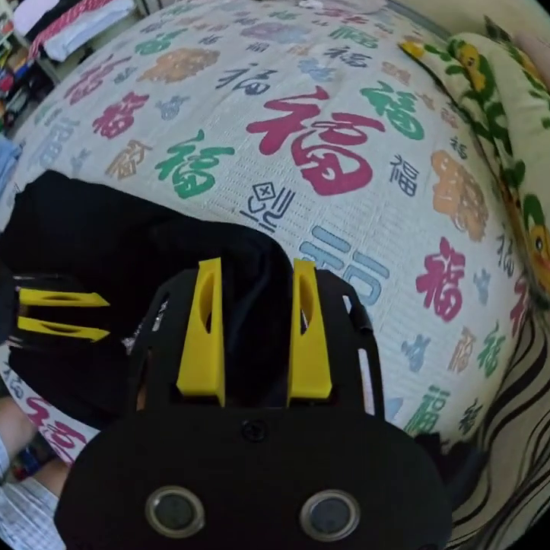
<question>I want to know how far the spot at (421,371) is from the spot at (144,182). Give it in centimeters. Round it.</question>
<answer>About 52 centimeters.</answer>
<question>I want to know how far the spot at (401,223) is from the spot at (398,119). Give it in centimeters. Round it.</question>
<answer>About 24 centimeters.</answer>
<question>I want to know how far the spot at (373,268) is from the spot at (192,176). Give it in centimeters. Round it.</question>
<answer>About 28 centimeters.</answer>
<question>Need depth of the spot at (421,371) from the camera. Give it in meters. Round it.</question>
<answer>Roughly 0.28 meters from the viewpoint.</answer>
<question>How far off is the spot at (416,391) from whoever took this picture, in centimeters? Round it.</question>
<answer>It's about 27 centimeters away.</answer>
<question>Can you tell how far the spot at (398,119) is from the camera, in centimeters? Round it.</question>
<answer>About 32 centimeters.</answer>
